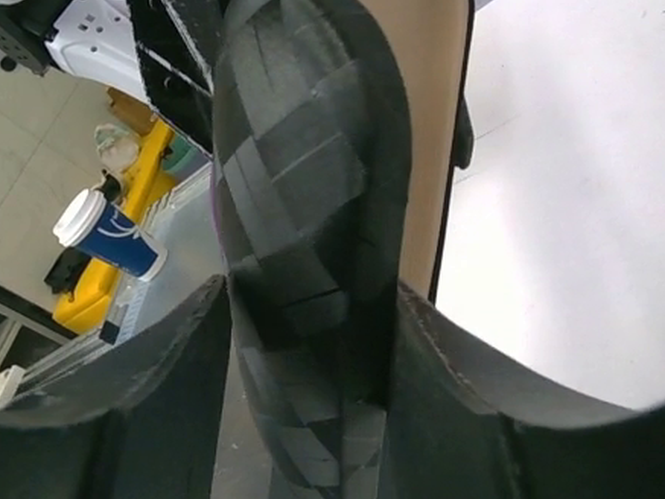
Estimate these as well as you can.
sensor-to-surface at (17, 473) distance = 0.04 m
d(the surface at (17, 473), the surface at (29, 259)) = 2.83 m
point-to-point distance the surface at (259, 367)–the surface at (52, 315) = 2.69 m
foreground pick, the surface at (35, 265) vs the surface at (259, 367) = the surface at (259, 367)
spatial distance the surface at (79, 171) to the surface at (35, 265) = 0.56 m
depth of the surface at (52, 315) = 2.53 m
